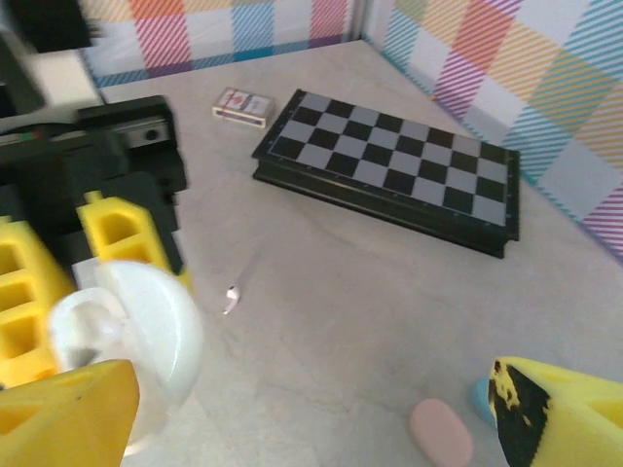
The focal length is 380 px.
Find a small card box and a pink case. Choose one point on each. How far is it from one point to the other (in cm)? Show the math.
Small card box: at (244, 106), depth ≈ 61.5 cm
Pink case: at (440, 432), depth ≈ 34.1 cm
Offset across the image ≈ 44.3 cm
Depth offset = 61.5 - 34.1 = 27.4 cm
Straight-line distance = √(offset across the image² + depth offset²) = √(44.3² + 27.4²) = 52.1 cm
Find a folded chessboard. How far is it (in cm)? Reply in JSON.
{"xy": [389, 170], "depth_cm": 51.9}
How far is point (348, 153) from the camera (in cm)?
53.2
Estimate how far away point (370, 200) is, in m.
0.503
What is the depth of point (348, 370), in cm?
39.2
